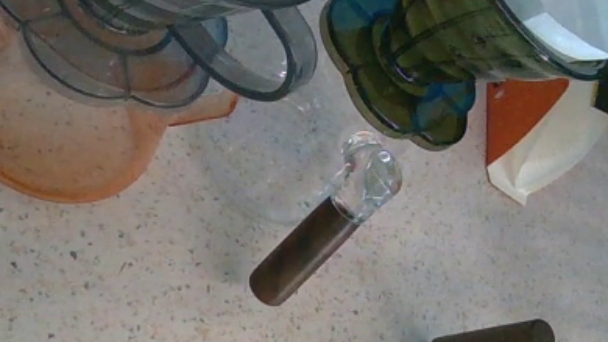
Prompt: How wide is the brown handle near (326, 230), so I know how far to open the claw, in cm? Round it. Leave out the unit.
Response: 2

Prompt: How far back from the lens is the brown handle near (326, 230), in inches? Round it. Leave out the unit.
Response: 11

